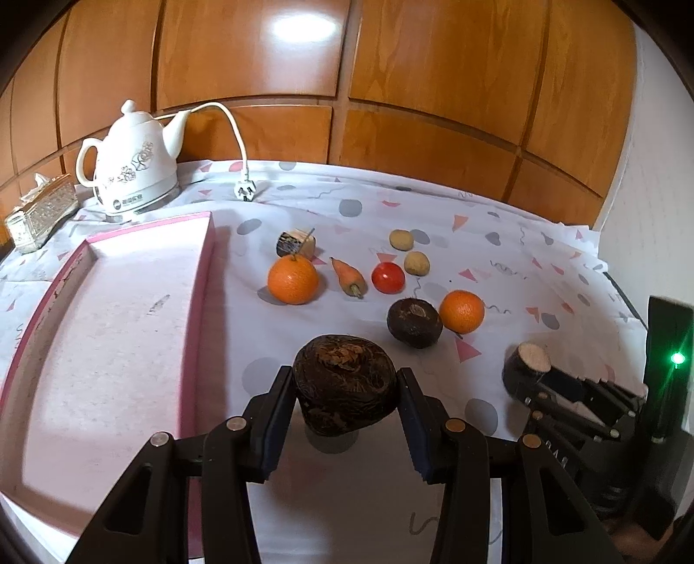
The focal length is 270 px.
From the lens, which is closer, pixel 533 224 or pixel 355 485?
pixel 355 485

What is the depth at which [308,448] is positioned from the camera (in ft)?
0.427

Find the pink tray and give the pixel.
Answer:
(103, 325)

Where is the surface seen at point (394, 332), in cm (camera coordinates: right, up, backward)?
(3.8, -2.2, -19.5)

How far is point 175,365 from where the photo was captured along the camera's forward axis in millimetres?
150

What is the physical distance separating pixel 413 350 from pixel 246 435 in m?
0.151

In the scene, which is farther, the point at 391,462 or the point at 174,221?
the point at 174,221

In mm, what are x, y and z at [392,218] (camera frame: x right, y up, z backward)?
(66, 116, -350)

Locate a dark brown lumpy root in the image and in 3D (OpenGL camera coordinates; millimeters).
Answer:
(344, 383), at (0, -32, -101)

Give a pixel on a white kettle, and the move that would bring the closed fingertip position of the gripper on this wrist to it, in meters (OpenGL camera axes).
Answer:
(132, 174), offset (-0.314, 0.225, -0.136)

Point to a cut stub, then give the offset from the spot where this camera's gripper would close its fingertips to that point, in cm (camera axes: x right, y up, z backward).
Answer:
[296, 244], offset (-4.2, 8.6, -10.1)

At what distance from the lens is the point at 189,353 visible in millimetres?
136

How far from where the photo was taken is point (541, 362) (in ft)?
0.553

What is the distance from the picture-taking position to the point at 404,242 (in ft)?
0.997

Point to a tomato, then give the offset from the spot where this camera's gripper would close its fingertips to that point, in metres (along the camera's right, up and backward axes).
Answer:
[387, 277], offset (0.039, 0.057, -0.104)

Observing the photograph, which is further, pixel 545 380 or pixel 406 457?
pixel 545 380

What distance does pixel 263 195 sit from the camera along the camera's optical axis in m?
0.379

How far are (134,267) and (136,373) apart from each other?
14.3 cm

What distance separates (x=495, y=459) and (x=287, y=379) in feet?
0.279

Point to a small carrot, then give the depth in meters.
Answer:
(349, 276), 0.226 meters

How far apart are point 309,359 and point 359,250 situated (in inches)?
8.07

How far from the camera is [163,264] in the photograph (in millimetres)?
225

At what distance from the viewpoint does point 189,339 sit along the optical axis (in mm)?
142
